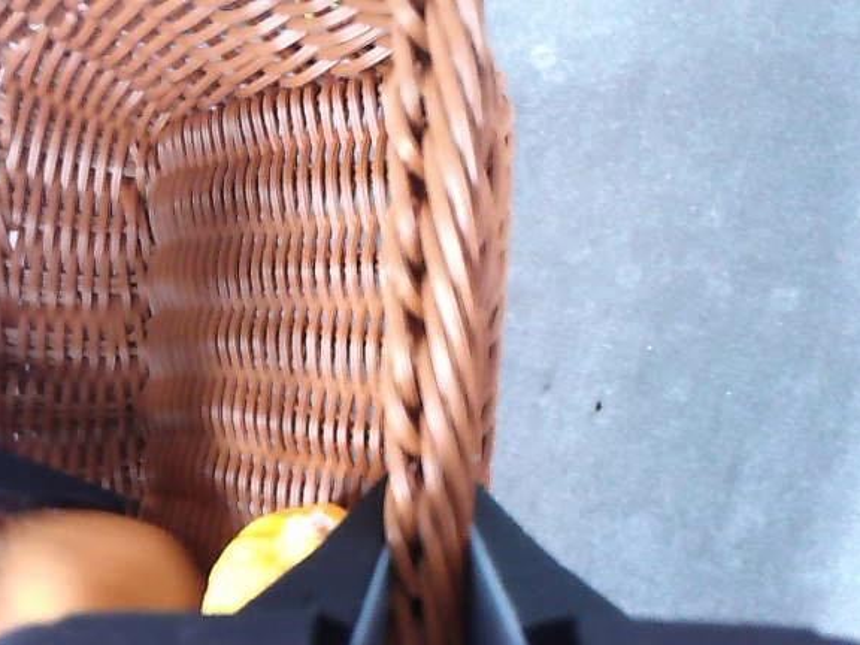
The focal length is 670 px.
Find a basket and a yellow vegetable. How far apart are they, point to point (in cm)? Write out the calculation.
Basket: at (226, 212), depth ≈ 22.4 cm
Yellow vegetable: at (276, 541), depth ≈ 17.3 cm
Gap across the image ≈ 10.0 cm
Depth gap = 22.4 - 17.3 = 5.1 cm
Total distance = √(gap across the image² + depth gap²) = √(10.0² + 5.1²) = 11.2 cm
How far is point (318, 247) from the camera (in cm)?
19.9
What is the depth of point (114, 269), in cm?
24.7
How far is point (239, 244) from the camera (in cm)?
21.9
